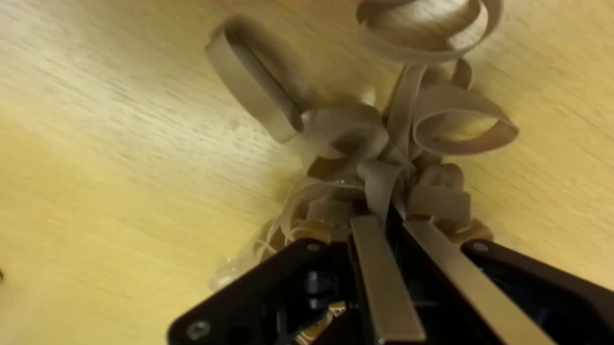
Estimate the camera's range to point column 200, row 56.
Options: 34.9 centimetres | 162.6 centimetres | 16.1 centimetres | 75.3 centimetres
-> 16.1 centimetres
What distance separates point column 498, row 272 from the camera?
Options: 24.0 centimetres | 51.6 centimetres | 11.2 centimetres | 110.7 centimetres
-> 11.2 centimetres
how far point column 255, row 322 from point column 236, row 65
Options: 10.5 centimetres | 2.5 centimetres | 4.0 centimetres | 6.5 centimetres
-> 10.5 centimetres
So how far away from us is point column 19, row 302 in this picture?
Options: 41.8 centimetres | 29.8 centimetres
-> 29.8 centimetres
